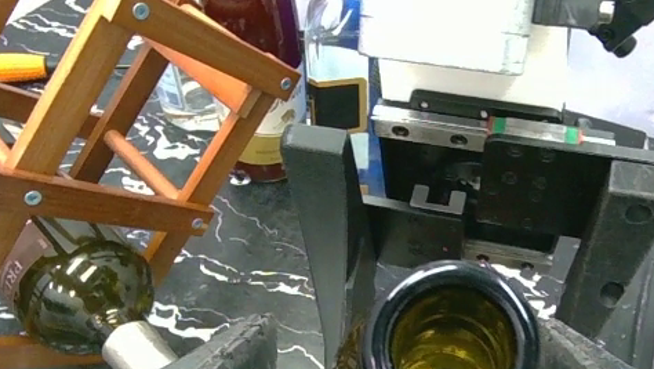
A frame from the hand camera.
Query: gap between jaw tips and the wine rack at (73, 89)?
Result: approx 22.8 centimetres
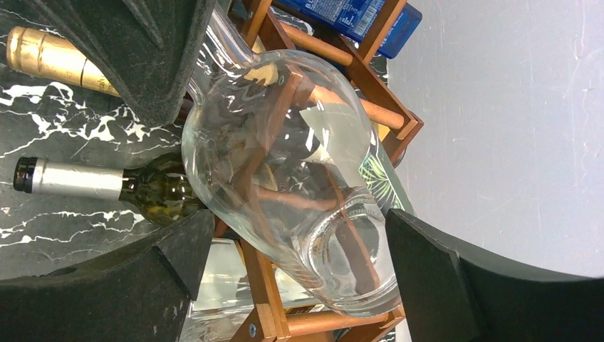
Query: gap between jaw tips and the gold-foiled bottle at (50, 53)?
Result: approx 19.1 centimetres
